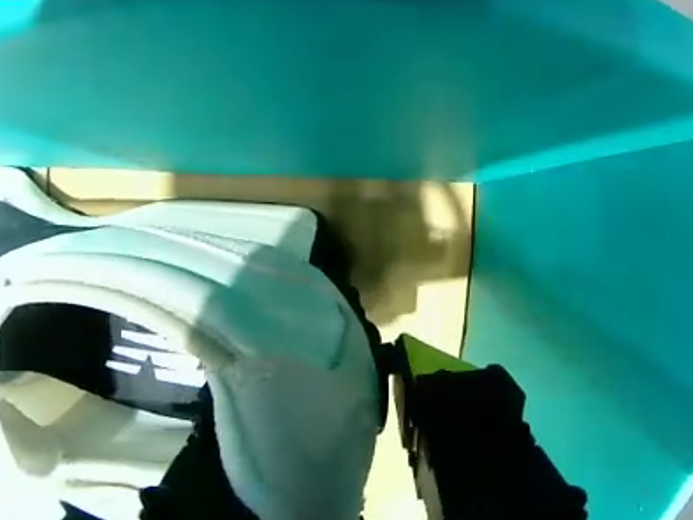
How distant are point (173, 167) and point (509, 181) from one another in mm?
133

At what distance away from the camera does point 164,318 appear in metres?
0.072

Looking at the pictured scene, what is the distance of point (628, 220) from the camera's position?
0.068 m

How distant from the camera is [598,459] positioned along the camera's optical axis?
2.88 inches

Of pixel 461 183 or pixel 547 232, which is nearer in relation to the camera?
pixel 547 232

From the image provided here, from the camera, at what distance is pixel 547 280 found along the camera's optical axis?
0.345 ft

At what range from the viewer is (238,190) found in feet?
0.498

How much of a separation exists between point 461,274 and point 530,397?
0.228ft

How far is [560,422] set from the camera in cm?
9.4

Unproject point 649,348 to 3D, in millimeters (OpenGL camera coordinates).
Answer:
(66, -23, -61)

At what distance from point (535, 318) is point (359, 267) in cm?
7.8

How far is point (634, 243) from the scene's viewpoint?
0.066 meters

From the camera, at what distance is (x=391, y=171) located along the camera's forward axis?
13.3 centimetres

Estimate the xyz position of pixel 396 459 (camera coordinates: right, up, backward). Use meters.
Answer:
(0.026, -0.115, -0.189)

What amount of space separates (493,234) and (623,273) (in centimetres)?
7.4

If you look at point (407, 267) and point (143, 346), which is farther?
point (407, 267)

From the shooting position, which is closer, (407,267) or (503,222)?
(503,222)

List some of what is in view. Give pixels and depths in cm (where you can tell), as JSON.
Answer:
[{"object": "white shoe", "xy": [124, 290], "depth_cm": 7.3}, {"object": "shoebox", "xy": [352, 43]}]
